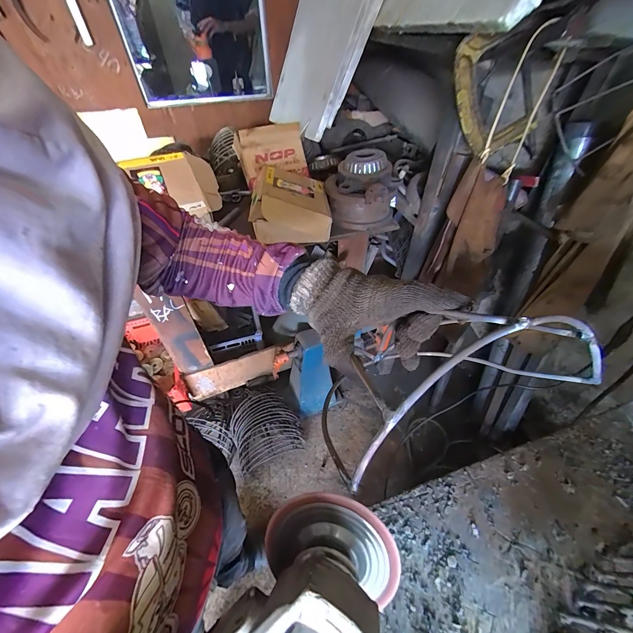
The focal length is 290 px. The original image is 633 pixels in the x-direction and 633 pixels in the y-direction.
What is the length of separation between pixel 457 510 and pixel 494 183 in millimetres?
673

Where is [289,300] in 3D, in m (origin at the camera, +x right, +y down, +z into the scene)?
(-0.030, -0.018, 0.326)

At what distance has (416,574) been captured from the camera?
26.1cm

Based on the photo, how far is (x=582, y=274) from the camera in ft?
2.342

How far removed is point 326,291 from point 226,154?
1.184 metres

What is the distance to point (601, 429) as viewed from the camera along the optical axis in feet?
1.165

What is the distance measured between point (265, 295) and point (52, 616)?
0.269 meters

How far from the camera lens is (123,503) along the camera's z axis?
0.202 m

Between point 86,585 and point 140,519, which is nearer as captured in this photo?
point 86,585

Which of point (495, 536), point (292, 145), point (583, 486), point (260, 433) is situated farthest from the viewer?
point (260, 433)

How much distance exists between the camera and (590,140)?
71.0 cm

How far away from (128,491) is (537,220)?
41.80 inches

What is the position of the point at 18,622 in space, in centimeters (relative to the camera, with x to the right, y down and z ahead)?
(-15.3, 15.7, 15.0)

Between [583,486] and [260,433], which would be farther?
[260,433]

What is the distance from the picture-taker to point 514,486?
0.310 metres

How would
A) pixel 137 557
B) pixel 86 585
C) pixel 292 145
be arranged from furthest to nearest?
1. pixel 292 145
2. pixel 137 557
3. pixel 86 585

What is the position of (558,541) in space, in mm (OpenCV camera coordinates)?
(234, 217, 282)

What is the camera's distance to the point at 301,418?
49.41 inches

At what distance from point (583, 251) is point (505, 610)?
0.754m

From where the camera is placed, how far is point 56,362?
15.0 centimetres

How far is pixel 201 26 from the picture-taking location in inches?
64.56

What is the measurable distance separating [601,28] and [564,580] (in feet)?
3.242

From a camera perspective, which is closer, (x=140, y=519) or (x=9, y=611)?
(x=9, y=611)
